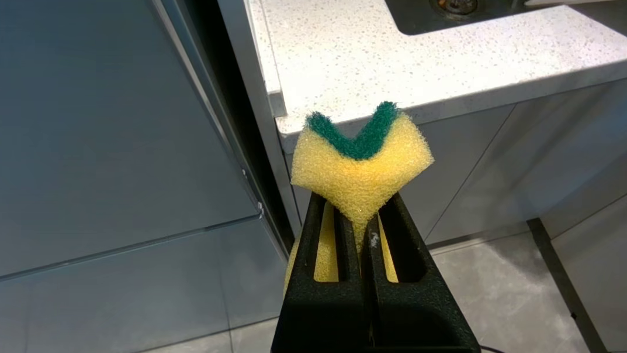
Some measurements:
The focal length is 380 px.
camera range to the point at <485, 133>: 52.4 centimetres
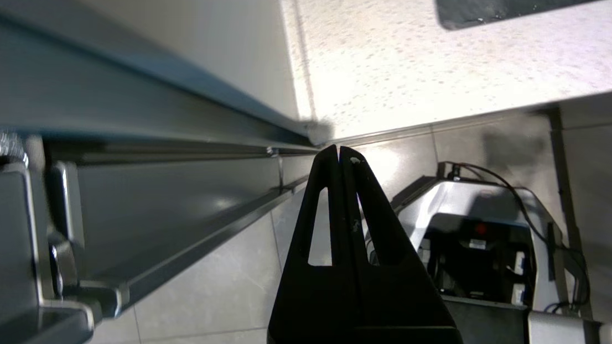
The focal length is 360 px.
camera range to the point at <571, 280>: 101.1 centimetres
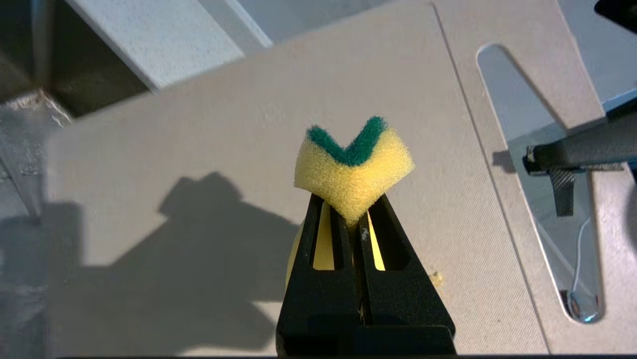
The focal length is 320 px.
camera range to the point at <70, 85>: 49.8 centimetres
